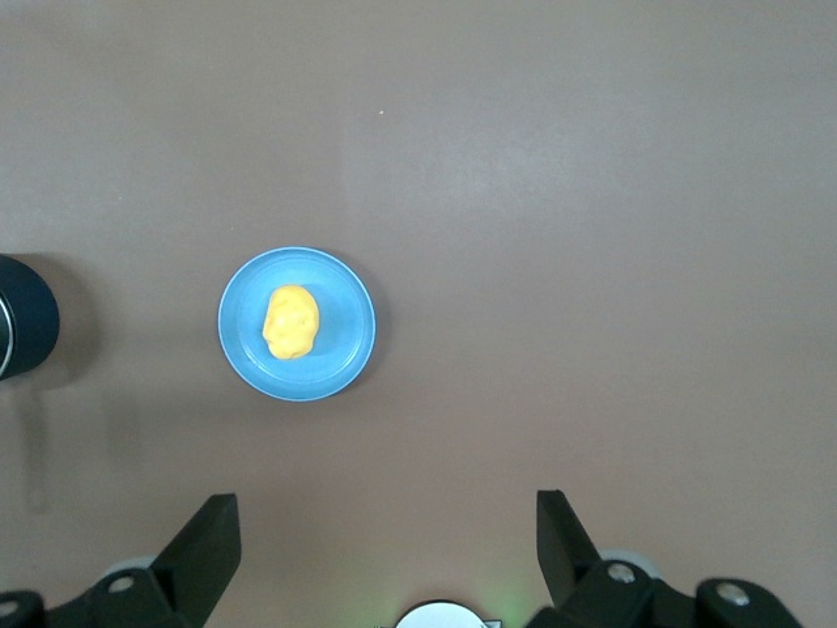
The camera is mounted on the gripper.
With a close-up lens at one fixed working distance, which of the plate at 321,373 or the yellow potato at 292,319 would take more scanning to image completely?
the plate
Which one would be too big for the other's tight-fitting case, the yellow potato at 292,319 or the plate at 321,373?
the plate
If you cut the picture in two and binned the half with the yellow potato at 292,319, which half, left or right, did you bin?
left
